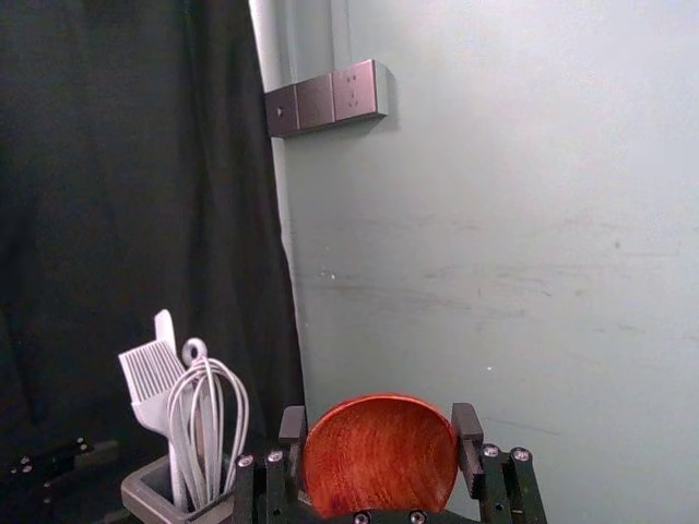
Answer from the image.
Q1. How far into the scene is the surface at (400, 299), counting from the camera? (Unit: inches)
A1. About 31.0 in.

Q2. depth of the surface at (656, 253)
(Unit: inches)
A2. About 21.5 in.

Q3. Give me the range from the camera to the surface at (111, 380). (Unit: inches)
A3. About 30.2 in.

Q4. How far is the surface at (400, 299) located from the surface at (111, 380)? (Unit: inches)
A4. About 21.3 in.

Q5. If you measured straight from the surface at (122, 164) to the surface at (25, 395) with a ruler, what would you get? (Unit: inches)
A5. About 16.1 in.

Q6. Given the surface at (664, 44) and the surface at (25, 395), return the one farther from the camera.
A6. The surface at (25, 395).

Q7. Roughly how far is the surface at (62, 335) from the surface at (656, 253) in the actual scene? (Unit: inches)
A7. About 35.4 in.

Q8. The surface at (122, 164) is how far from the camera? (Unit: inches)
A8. About 29.2 in.

